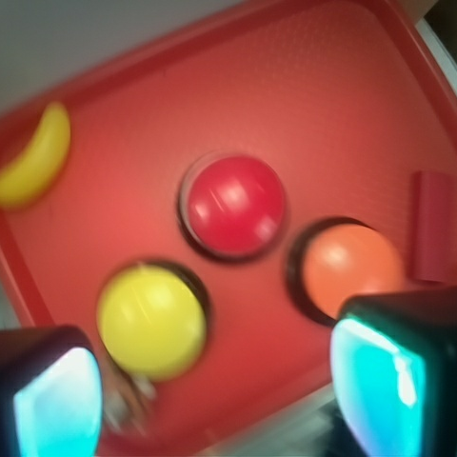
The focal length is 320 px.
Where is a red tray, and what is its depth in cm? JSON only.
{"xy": [328, 89], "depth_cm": 29.1}
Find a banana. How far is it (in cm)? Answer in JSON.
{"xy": [29, 175], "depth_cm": 25.5}
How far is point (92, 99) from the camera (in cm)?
27.2
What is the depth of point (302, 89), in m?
0.290
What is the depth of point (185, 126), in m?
0.281
